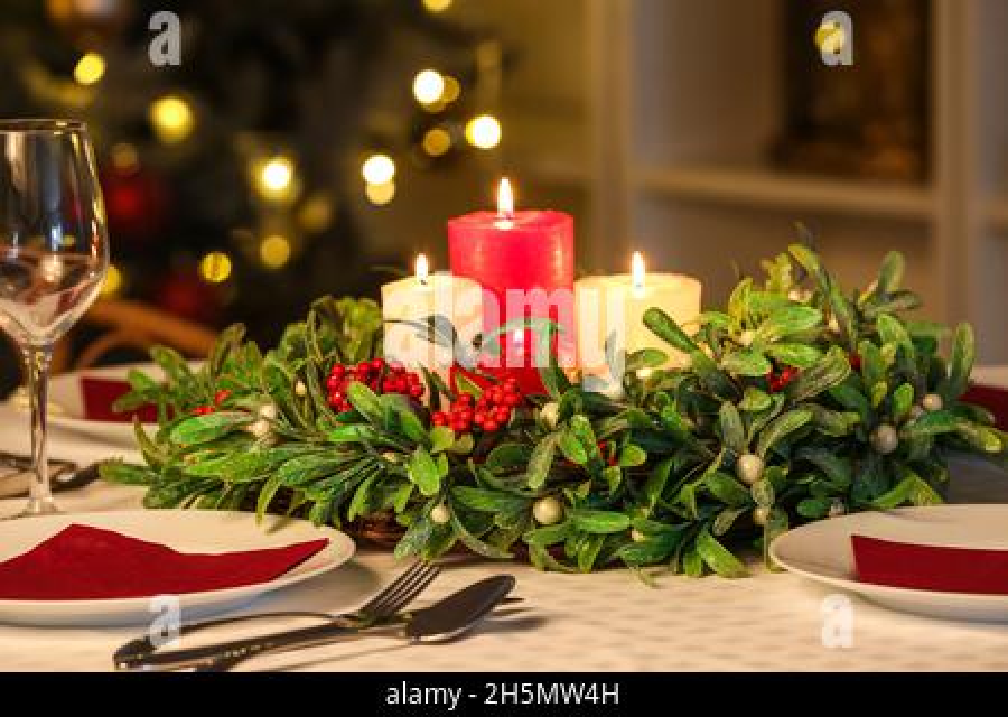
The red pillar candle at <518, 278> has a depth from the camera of 6.4ft.
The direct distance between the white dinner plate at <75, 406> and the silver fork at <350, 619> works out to 2.4ft.
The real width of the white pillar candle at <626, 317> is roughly 0.2ft.
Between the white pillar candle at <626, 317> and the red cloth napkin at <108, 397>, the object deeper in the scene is the red cloth napkin.
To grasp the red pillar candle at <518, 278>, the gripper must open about 0.2ft.
